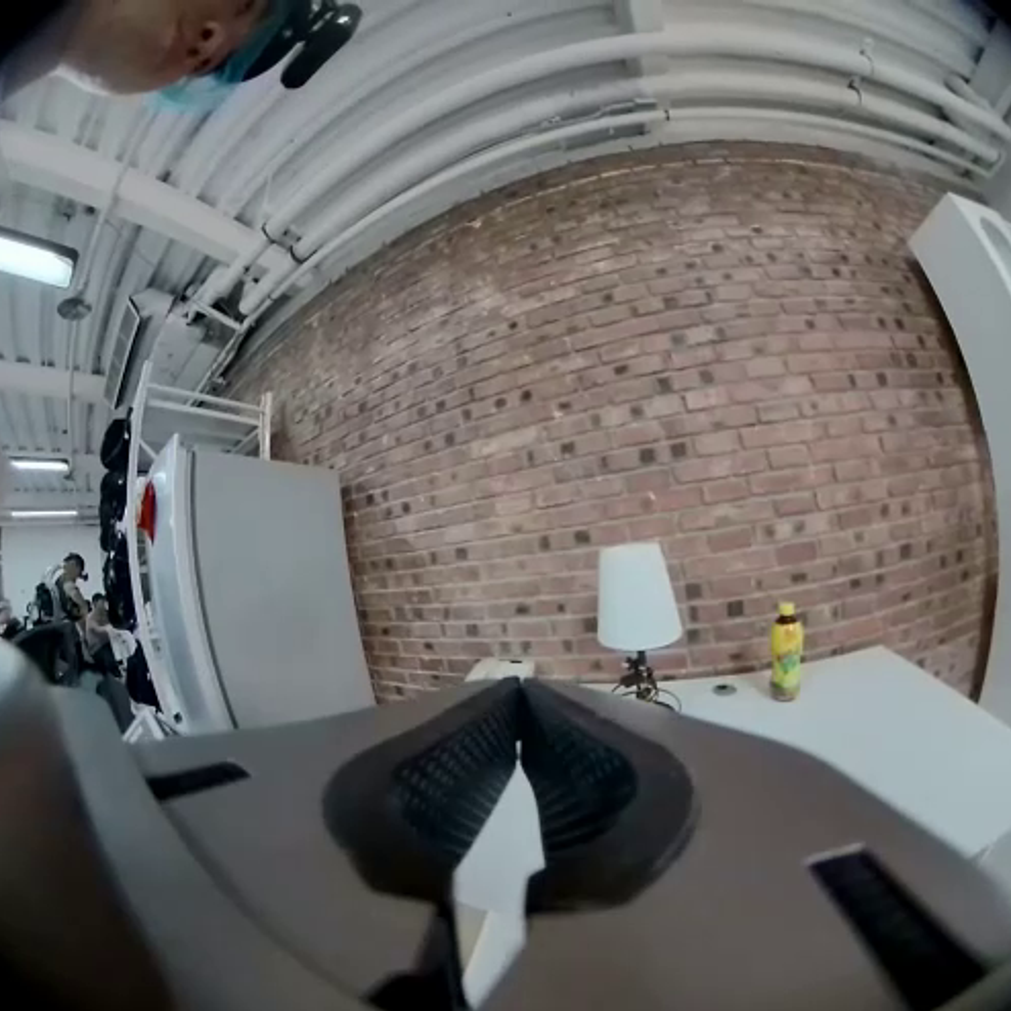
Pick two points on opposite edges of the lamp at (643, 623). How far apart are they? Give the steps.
Real size ≈ 14.6 cm
Endpoints: (598, 623), (680, 623)
Size in pixels = 680 - 598 = 82 px
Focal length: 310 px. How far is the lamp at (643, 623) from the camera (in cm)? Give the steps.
Depth = focal length * real size / size in pixels = 310 * 14.6 / 82 = 55.2 cm
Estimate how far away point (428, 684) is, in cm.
96.2
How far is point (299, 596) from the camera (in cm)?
77.9
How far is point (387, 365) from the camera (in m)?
1.000
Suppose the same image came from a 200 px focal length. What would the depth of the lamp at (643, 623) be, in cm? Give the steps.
Depth = focal length * real size / size in pixels = 200 * 14.6 / 82 = 35.6 cm
